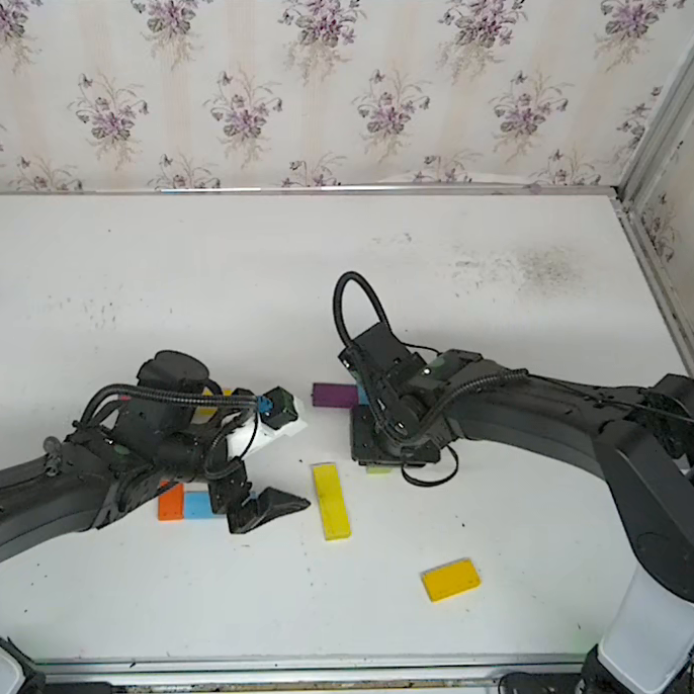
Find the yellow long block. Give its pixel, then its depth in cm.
(335, 514), 88.4 cm
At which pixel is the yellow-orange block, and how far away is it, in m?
(450, 580), 0.839 m
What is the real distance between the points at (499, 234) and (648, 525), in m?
0.75
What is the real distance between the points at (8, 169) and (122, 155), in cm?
19.5
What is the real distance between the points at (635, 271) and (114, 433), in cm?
85.5
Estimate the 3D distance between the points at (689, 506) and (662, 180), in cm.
88.4
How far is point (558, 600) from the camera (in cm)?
83.0
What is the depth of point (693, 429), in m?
0.51
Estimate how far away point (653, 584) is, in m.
0.54
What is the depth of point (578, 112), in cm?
119.2
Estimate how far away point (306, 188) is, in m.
1.28
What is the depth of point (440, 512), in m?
0.89
